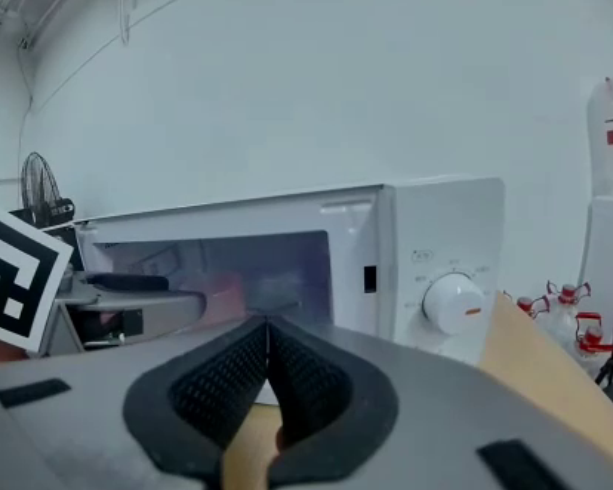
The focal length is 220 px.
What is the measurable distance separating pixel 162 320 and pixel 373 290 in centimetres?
16.4

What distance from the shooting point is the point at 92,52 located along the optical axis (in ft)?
2.260

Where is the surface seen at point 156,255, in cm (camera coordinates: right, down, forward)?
(-26.7, 2.8, 35.3)

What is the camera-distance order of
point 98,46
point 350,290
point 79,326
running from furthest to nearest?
point 98,46, point 350,290, point 79,326

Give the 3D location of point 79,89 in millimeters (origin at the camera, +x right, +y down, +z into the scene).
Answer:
(-1487, -961, 783)

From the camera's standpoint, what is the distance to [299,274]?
47.9 cm

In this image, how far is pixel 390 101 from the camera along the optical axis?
0.674m

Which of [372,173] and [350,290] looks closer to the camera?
[350,290]

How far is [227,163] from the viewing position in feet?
2.709

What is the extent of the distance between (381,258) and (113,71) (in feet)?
5.196

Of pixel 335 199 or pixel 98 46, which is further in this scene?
pixel 98 46

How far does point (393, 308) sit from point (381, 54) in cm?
87.8

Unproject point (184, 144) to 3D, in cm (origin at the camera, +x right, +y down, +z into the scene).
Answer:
(-53.6, -43.2, 82.3)

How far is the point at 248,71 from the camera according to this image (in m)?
0.694

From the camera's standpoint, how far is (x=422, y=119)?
0.678 m

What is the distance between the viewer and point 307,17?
0.594 meters

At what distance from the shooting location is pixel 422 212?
0.430 ft

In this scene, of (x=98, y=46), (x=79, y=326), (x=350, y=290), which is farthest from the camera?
(x=98, y=46)

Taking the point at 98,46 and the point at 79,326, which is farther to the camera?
the point at 98,46

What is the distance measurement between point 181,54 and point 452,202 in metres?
1.195

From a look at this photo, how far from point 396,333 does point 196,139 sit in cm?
98.2

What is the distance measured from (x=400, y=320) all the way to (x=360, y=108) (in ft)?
2.510

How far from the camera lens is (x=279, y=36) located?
0.633 metres
